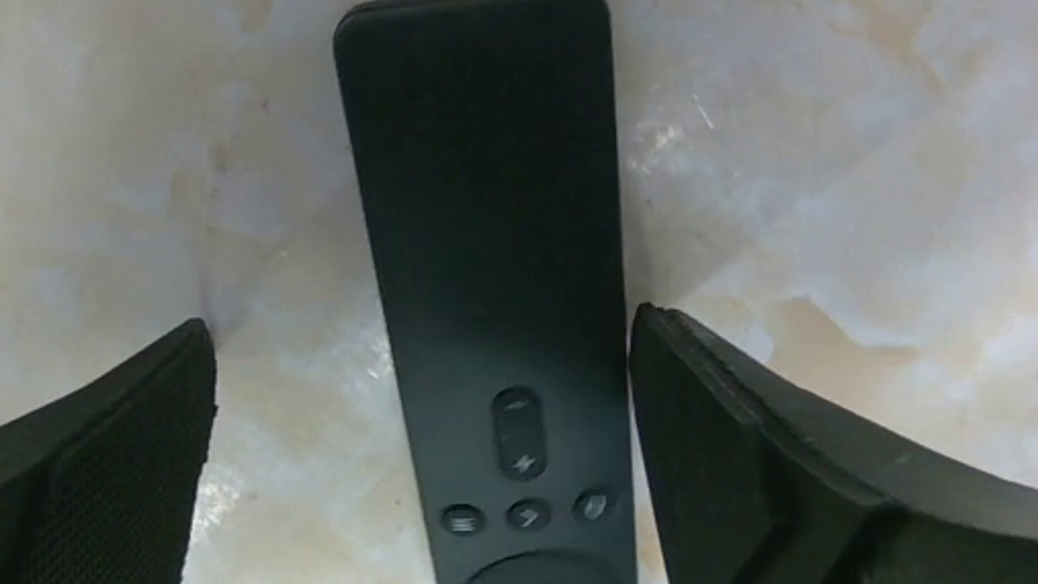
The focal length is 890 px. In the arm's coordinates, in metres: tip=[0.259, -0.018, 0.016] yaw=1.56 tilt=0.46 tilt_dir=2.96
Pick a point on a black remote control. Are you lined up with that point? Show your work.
Black remote control: at (504, 341)
Going straight down, the gripper lands at: (434, 332)
Offset right in the image ≈ 0.011 m
Offset up in the image ≈ 0.002 m
Image right, in the arm's axes = (cos(yaw), sin(yaw)) = (cos(1.56), sin(1.56)) = (0.011, 1.000)
Image up, in the arm's axes = (-sin(yaw), cos(yaw)) = (-1.000, 0.011)
Move = offset right × image right + offset up × image up = 0.011 × (0.011, 1.000) + 0.002 × (-1.000, 0.011) = (-0.002, 0.011) m
New position = tip + move = (0.259, -0.018) + (-0.002, 0.011) = (0.257, -0.007) m
Distance to move = √((-0.002)² + 0.011²) = 0.011 m
Lined up (within 0.02 m)? 0.011 < 0.02, so yes
